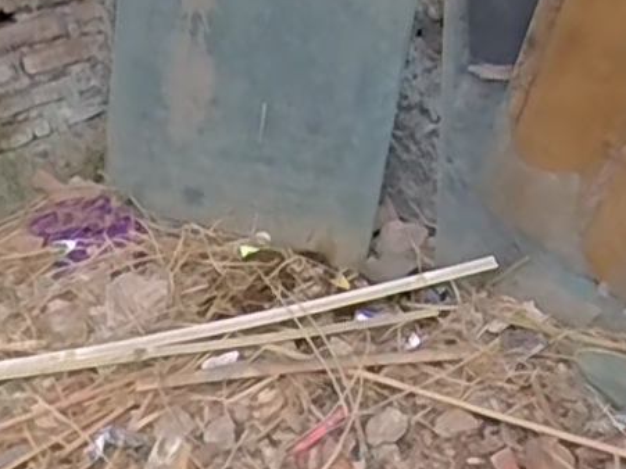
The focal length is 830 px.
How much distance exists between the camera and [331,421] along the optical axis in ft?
3.813

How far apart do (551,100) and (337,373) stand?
19.88 inches

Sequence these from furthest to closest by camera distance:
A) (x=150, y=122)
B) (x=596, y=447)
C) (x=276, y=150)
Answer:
(x=150, y=122)
(x=276, y=150)
(x=596, y=447)

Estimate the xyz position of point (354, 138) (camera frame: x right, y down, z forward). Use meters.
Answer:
(0.070, -0.160, 1.363)

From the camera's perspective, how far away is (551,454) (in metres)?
1.046

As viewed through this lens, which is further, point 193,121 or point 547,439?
point 193,121

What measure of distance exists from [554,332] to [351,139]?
1.479 feet

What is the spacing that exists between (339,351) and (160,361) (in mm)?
270

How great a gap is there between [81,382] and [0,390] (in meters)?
0.114

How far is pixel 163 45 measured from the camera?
1564 millimetres

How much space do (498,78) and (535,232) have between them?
248 millimetres

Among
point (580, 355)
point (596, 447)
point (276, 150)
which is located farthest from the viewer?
point (276, 150)

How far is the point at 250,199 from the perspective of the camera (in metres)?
1.532

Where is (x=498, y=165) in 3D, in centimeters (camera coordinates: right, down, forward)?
(29.5, -10.9, 129.1)

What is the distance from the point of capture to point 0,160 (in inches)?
65.96

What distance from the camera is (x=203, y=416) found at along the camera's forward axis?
3.881 feet

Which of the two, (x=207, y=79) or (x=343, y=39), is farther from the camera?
(x=207, y=79)

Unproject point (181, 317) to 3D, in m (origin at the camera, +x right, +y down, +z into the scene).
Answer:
(-0.214, 0.135, 1.369)

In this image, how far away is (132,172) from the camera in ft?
5.552

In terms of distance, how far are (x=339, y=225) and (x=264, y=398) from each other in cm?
36.1

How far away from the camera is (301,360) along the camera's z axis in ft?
4.036

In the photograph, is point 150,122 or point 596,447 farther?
point 150,122

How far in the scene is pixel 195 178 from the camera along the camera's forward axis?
1.605 metres
